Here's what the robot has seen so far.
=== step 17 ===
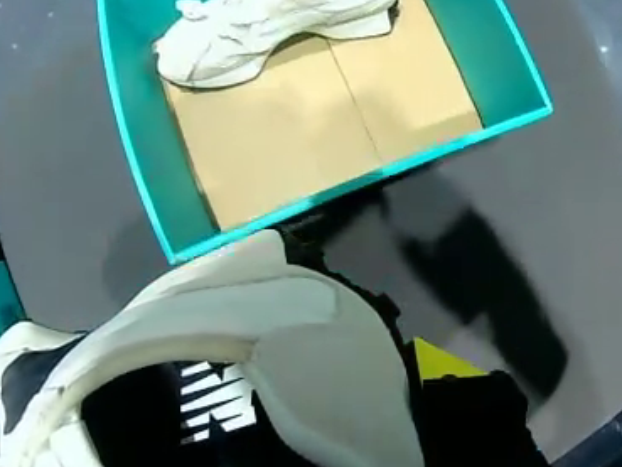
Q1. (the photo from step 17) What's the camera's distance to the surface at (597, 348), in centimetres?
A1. 43

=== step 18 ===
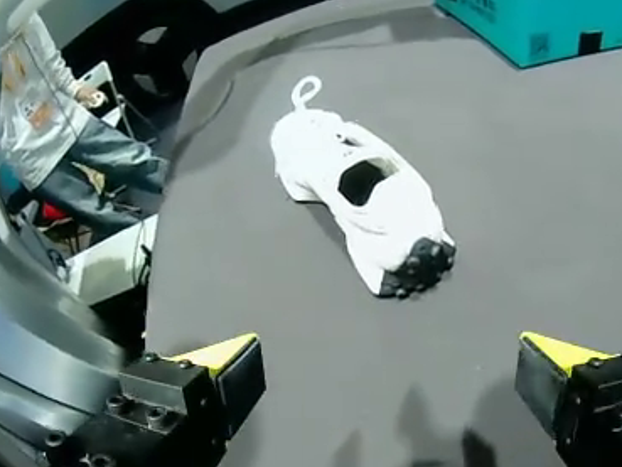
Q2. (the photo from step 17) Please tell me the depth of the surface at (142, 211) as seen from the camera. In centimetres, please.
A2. 42

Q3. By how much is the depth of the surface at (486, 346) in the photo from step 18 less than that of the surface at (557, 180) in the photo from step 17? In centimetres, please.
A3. 14

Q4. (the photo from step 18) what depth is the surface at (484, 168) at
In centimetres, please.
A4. 37

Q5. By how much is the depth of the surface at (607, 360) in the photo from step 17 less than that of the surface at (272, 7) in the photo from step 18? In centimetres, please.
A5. 181

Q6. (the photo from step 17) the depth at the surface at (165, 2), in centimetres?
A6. 33

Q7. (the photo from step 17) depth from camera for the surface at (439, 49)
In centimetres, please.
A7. 38

